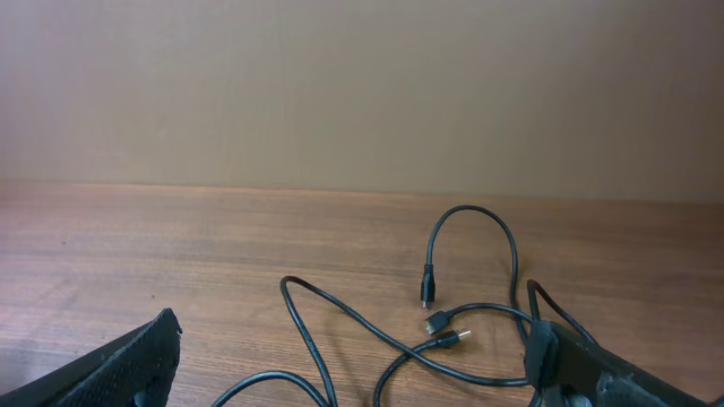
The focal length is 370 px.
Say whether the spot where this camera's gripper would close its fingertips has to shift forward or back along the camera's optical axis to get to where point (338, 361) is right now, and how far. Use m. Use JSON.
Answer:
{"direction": "forward", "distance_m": 0.220}

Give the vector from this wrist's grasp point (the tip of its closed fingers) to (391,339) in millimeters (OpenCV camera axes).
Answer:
(31, 90, 237)

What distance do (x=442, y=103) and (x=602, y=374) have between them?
20.98 inches

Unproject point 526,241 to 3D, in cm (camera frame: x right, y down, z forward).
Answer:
(22.3, 5.1, 48.4)

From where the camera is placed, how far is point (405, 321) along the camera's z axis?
1.172ft

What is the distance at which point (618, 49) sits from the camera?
0.497m

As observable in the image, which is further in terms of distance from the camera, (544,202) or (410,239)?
(544,202)

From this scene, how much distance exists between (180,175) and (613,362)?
72.8 cm

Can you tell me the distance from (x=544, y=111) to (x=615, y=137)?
0.115 m

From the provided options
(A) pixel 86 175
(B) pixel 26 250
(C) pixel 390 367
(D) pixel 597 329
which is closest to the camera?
(C) pixel 390 367

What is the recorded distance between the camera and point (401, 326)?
35.1cm

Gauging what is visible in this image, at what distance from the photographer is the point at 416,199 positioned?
609 mm

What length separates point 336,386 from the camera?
0.963 ft

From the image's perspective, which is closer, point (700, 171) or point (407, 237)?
point (407, 237)

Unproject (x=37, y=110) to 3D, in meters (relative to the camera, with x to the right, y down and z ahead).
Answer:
(-0.585, -0.168, 0.662)

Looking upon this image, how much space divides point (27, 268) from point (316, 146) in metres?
0.419

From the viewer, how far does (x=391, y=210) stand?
0.572 m

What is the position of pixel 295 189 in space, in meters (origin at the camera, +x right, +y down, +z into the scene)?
(-0.111, -0.023, 0.655)

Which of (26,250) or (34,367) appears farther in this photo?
(26,250)

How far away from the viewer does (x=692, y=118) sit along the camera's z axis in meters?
0.520

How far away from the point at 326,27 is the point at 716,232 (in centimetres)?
61.3

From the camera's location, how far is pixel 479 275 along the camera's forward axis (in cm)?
42.0

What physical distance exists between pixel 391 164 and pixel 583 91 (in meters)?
0.300

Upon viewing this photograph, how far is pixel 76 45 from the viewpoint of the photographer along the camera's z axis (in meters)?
0.600

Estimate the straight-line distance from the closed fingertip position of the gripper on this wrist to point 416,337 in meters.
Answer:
0.264

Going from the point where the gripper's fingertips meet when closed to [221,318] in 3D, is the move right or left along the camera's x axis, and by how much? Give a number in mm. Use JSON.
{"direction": "left", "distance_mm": 137}

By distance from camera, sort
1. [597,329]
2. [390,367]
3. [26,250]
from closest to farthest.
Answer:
[390,367] → [597,329] → [26,250]
